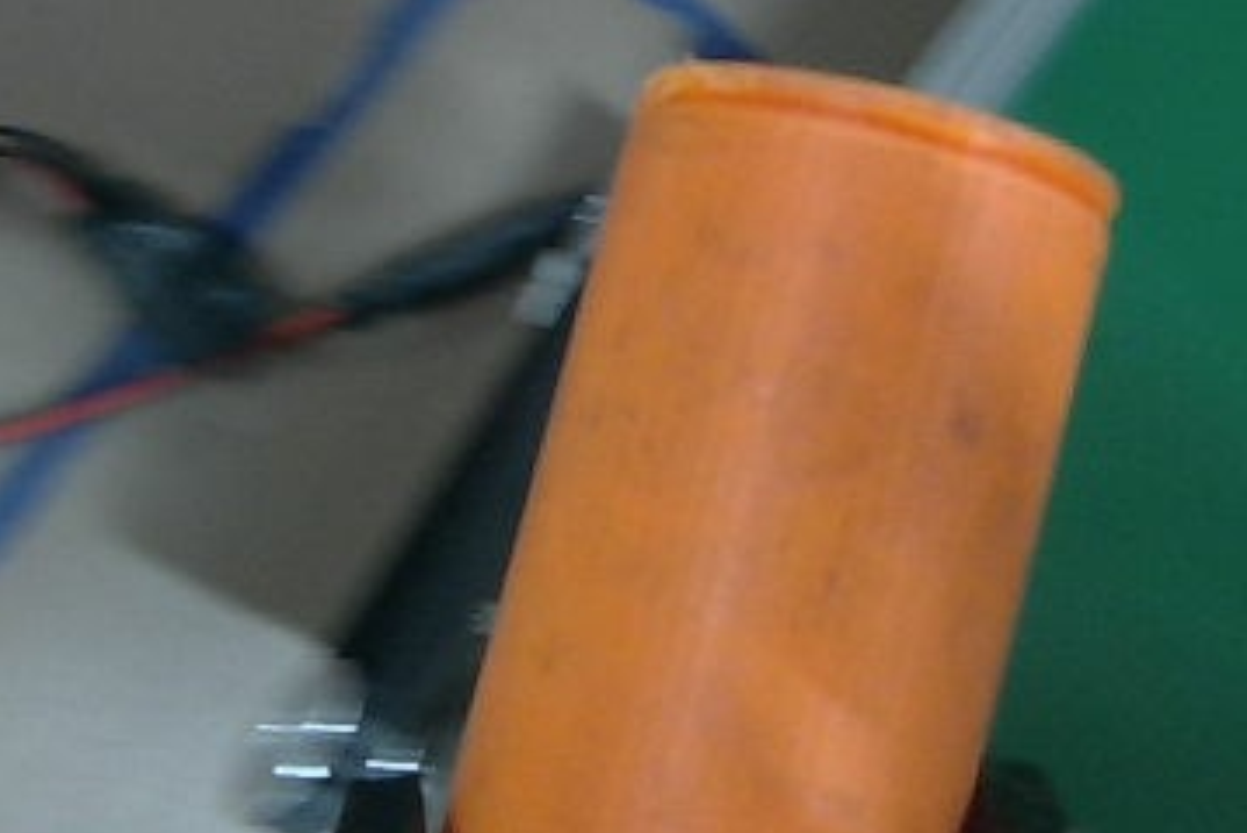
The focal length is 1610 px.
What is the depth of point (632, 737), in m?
0.14
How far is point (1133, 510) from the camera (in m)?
0.28
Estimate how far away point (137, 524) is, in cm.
30.7
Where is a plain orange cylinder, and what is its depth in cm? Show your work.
Location: (781, 486)
Endpoints: (527, 515), (1013, 638)
Size in the image = √((1013 − 527)² + (638 − 515)²) = 501 px
Real size ≈ 4.5 cm
Distance from the camera = focal length × real size / size in the image = 1610 × 4.5 / 501 = 14.5 cm
